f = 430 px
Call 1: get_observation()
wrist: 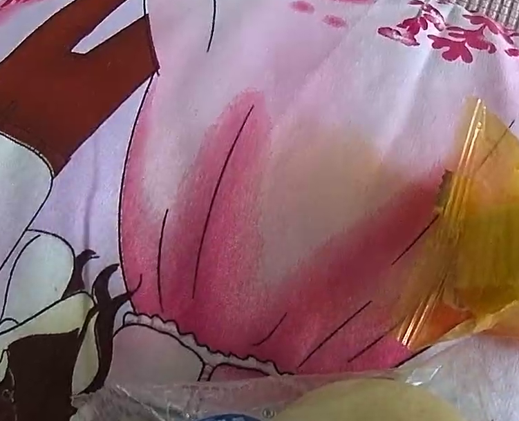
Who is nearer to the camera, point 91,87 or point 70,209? Point 70,209
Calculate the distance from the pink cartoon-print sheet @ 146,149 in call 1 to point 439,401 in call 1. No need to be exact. Approximately 114 mm
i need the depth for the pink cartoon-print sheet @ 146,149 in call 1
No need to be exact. Approximately 136 mm
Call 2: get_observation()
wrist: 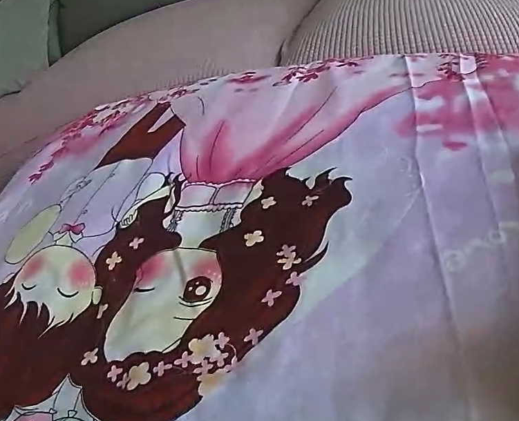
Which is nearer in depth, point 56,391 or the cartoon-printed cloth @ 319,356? The cartoon-printed cloth @ 319,356
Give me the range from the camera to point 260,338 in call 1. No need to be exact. Approximately 115 mm
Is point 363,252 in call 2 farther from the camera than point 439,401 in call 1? Yes
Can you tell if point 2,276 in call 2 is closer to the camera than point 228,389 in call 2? No
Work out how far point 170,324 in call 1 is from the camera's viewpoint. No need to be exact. Approximately 116 mm
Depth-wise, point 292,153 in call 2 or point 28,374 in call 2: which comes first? Point 28,374 in call 2
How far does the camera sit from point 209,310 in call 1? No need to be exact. Approximately 118 mm
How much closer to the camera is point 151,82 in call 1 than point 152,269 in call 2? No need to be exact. 130 mm
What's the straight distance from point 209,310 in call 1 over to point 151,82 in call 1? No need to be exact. Approximately 86 mm
